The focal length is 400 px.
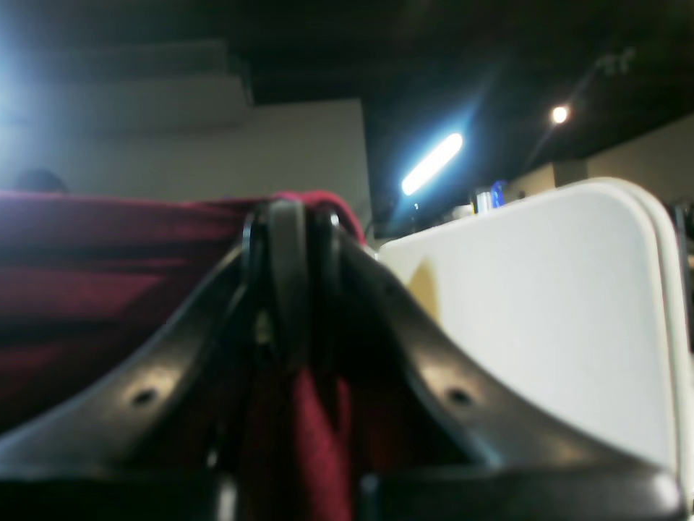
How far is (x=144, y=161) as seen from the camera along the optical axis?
3.333 m

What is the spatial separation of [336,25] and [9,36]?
2.286m

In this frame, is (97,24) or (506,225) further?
(97,24)

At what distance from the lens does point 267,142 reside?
3705mm

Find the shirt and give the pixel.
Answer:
(24, 289)

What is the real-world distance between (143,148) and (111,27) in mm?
1007

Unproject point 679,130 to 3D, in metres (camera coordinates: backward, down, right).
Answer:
(-4.849, -1.470, 3.728)

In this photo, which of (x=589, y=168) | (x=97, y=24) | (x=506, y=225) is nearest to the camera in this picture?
(x=506, y=225)

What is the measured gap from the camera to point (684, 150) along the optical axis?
4793 mm

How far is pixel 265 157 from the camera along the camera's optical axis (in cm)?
369.6

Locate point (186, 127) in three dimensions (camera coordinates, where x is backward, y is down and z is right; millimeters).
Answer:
(-3492, -1216, -1479)

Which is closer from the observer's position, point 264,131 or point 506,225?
point 506,225

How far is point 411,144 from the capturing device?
4302mm

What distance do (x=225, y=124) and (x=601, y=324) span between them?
12.126 feet

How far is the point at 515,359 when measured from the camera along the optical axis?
0.513m

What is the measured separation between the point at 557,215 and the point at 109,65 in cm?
338.3

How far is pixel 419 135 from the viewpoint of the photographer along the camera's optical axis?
171.27 inches

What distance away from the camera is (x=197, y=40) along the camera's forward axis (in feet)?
9.202
